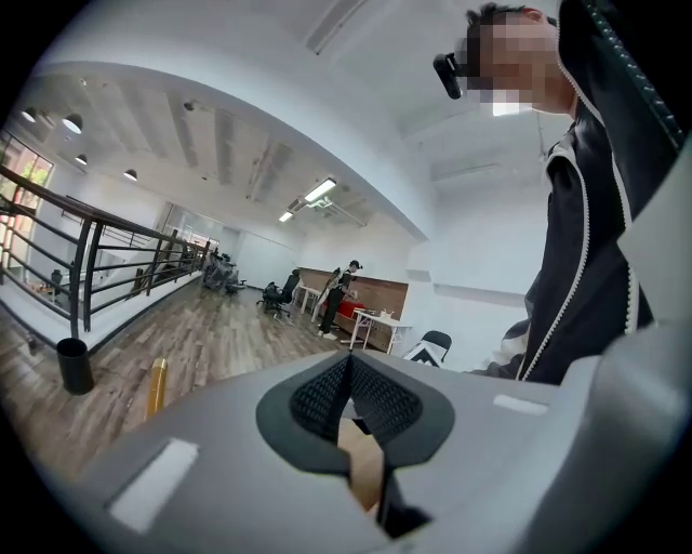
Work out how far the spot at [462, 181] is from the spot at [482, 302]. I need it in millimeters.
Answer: 1846 millimeters
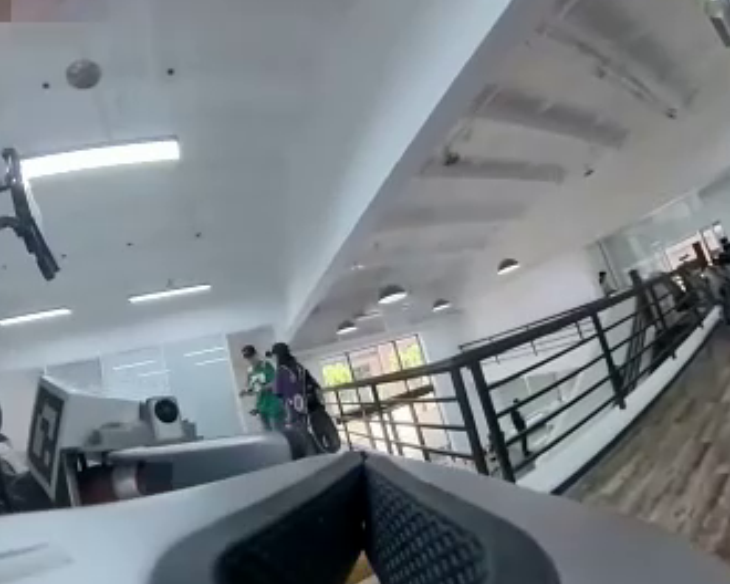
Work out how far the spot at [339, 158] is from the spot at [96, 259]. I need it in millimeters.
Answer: 4257 millimeters
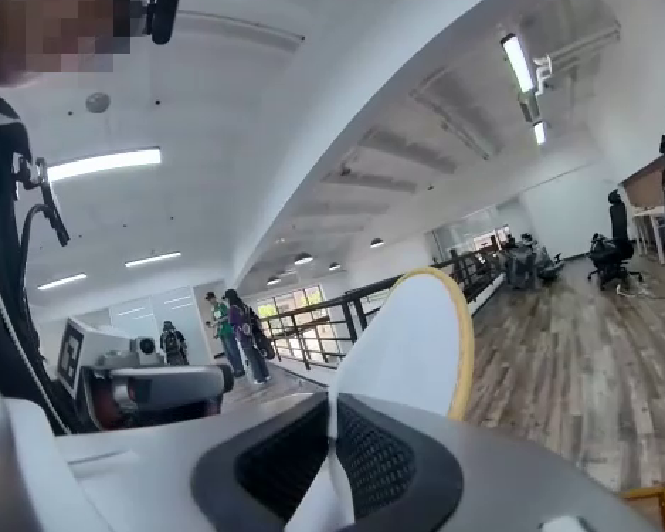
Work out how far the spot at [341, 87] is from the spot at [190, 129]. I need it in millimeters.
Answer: 2145 millimeters
